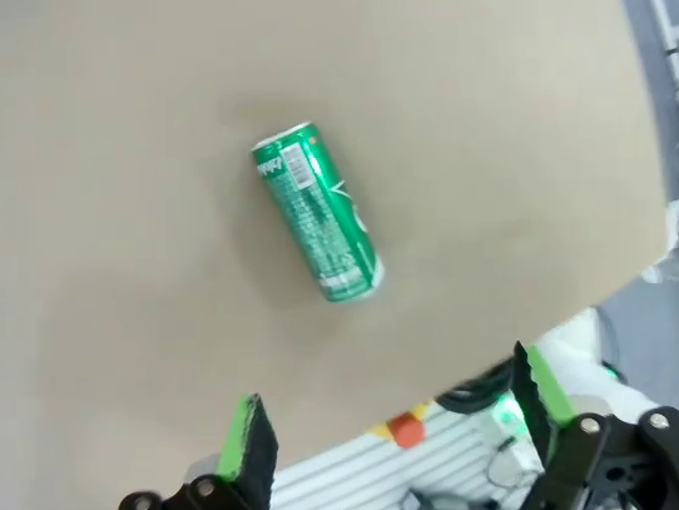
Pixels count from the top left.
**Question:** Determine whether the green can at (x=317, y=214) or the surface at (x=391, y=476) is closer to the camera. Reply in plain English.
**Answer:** Weighing the green can at (x=317, y=214) against the surface at (x=391, y=476) for camera distance, the nearer is the green can at (x=317, y=214).

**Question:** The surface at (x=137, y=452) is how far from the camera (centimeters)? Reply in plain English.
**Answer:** In this image, the depth of the surface at (x=137, y=452) is roughly 35.6cm.

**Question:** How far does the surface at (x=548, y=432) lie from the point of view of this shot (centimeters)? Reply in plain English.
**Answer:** The estimated depth of the surface at (x=548, y=432) from the camera is 9.1cm.

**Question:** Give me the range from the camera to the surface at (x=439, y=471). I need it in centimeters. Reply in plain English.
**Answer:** From the lens, the surface at (x=439, y=471) is about 61.2cm away.

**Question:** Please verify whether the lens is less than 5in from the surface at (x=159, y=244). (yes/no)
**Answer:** No.

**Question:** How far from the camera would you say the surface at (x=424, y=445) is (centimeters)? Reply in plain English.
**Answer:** The surface at (x=424, y=445) has a depth from the camera of 59.5cm.

